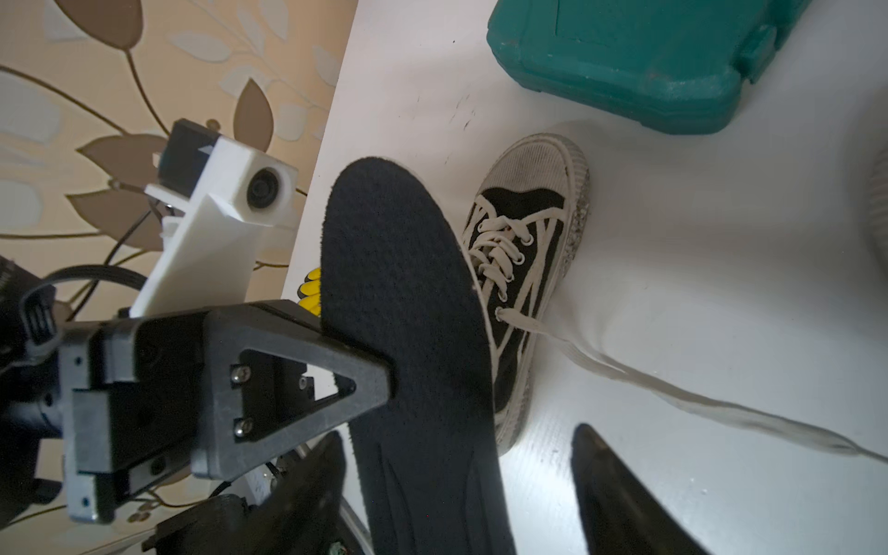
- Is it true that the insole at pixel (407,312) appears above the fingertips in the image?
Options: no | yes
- yes
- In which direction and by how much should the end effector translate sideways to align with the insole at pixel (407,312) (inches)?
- left by 0.7 inches
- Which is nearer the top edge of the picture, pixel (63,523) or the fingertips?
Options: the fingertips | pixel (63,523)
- the fingertips
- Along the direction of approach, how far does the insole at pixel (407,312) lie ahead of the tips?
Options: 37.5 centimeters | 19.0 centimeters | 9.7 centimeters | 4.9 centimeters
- 4.9 centimeters
